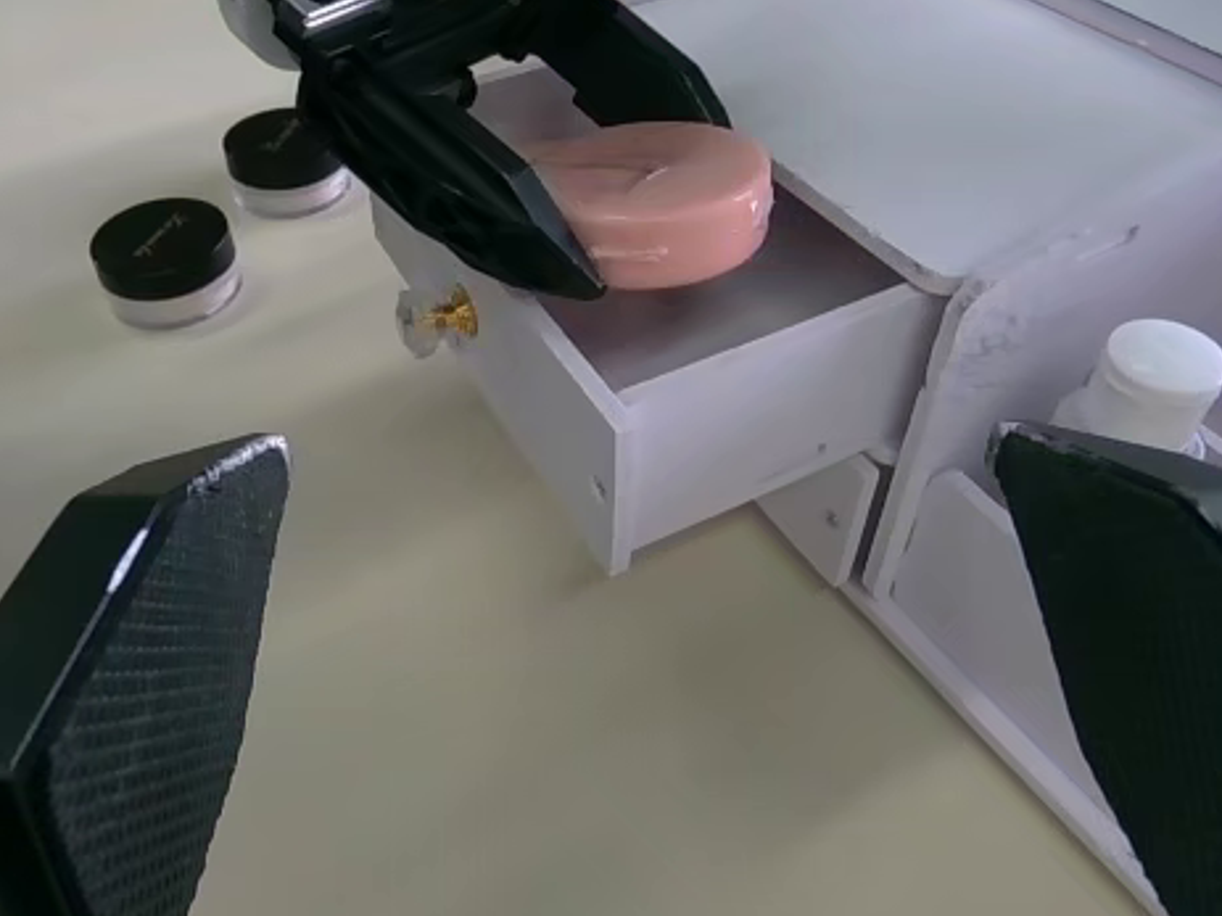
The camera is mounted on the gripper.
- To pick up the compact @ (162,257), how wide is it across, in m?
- 0.050 m
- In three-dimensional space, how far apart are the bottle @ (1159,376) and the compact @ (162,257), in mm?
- 329 mm
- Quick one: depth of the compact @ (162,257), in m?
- 0.390 m
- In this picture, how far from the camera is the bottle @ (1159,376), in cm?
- 20.3 cm
